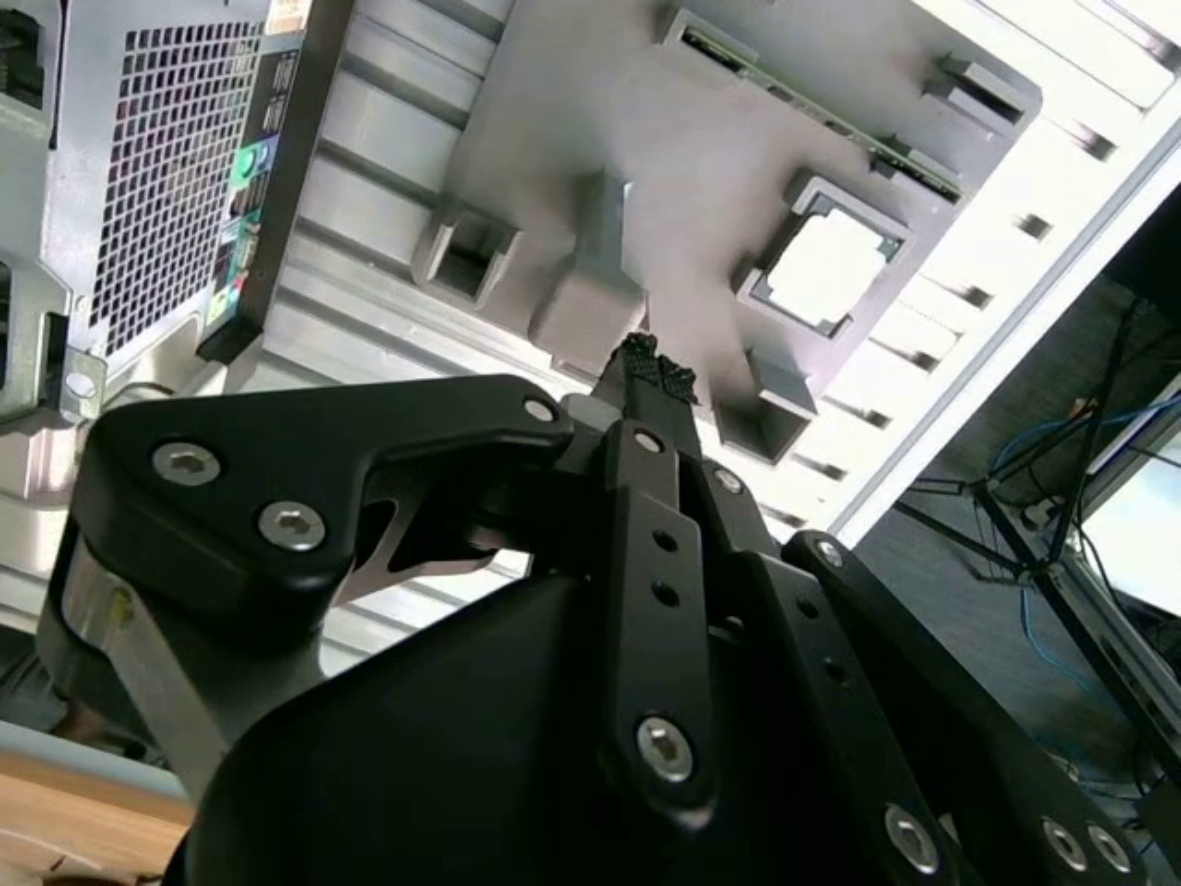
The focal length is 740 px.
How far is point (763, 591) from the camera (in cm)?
9.5
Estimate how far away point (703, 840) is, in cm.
6.3
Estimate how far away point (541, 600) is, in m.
0.083
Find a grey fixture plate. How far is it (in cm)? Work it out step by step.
Position in the image: (587, 93)
Endpoints: (485, 83), (930, 247)
Span in the image = sqrt((930 - 485)^2 + (247 - 83)^2) = 474 px
Actual span: about 21.7 cm
Depth = focal length * actual span / span in the image = 740 * 21.7 / 474 = 33.9 cm
